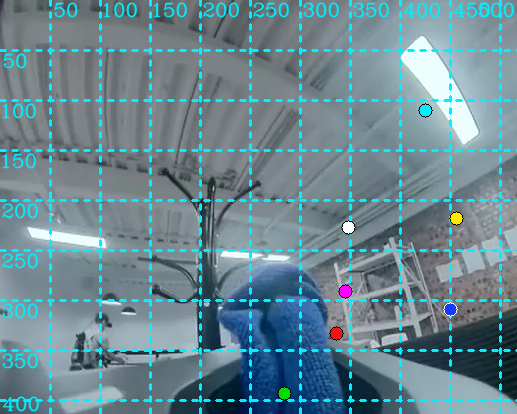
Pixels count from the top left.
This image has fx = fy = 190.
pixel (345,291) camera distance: 2.5 m
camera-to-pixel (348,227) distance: 2.9 m
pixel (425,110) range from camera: 1.4 m
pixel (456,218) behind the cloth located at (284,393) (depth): 1.5 m
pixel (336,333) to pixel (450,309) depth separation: 1.6 m
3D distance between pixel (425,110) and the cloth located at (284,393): 2.3 m
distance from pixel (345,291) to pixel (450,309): 1.4 m
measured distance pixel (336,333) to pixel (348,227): 2.0 m
